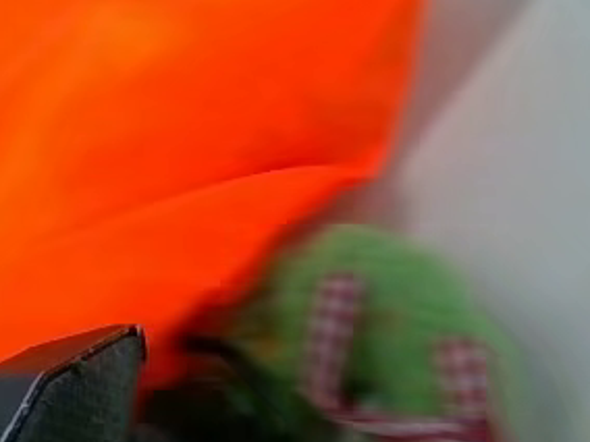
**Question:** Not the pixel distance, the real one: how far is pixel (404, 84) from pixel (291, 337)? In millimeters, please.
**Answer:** I get 89 millimeters.

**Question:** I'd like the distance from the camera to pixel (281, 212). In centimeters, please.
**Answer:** It's roughly 15.7 centimeters from the lens.

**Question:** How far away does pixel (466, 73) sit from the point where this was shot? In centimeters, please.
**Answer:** I'd say 21.0 centimeters.

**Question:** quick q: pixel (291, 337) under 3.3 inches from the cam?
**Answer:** no

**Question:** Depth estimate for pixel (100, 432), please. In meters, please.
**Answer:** Roughly 0.086 meters.

